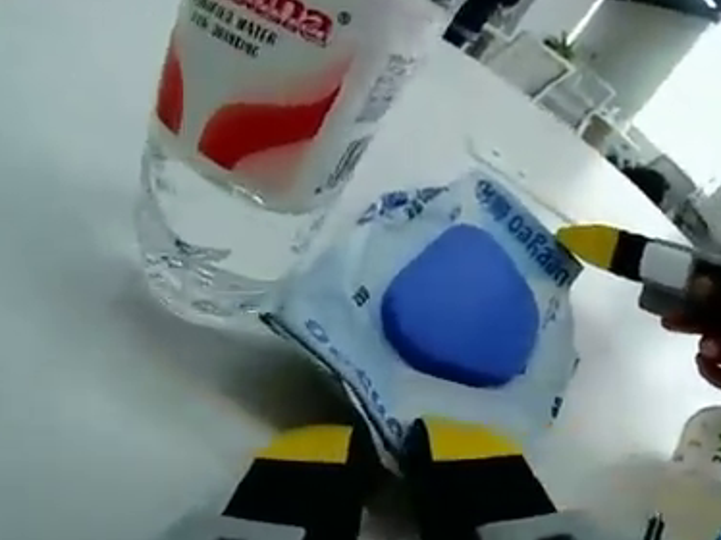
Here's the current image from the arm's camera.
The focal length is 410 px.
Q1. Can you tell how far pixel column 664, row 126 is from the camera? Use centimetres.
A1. Pixel column 664, row 126 sits about 299 centimetres away.

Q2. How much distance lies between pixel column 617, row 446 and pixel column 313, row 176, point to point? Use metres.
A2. ~0.22 metres

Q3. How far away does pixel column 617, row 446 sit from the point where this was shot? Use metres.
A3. About 0.18 metres from the camera.

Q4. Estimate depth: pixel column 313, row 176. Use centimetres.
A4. 8 centimetres.

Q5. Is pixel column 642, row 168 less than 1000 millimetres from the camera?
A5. No.

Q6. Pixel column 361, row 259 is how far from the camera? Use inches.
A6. Roughly 7 inches from the viewpoint.

